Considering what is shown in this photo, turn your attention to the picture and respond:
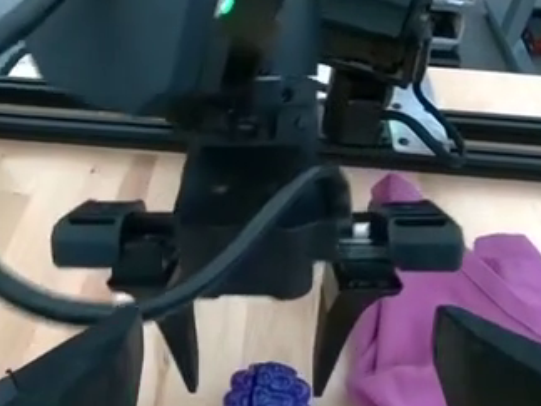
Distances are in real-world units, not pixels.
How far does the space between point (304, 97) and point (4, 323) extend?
27.1 cm

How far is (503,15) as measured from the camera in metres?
2.896

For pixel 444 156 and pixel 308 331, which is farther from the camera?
pixel 444 156

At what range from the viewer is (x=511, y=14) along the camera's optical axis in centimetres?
280.7

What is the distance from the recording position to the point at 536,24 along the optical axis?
2.830 metres

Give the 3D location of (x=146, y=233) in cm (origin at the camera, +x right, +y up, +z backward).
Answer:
(-5.9, -1.4, -25.3)

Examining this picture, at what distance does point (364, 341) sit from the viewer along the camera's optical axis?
350mm

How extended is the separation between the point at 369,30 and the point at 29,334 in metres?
0.321

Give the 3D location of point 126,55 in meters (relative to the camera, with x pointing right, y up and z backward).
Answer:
(-0.038, 0.039, -0.145)

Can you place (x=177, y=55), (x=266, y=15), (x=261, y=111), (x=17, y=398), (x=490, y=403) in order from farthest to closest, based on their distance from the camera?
(x=261, y=111) > (x=266, y=15) > (x=177, y=55) > (x=490, y=403) > (x=17, y=398)

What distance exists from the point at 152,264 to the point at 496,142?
1.369ft

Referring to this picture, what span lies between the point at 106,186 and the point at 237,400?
0.825 ft

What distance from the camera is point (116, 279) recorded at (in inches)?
9.48

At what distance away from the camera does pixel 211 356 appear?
35.5cm

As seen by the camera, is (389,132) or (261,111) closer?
(261,111)

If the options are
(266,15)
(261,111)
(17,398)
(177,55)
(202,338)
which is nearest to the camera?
(17,398)

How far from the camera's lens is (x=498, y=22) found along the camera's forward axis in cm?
289.2

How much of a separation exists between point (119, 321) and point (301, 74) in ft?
0.500

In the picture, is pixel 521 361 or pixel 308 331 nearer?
pixel 521 361

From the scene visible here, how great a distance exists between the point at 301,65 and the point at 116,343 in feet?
0.533

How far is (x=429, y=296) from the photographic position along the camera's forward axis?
1.198ft

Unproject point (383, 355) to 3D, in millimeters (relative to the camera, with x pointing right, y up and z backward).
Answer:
(70, -95, -340)

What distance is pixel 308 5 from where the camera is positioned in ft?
0.740
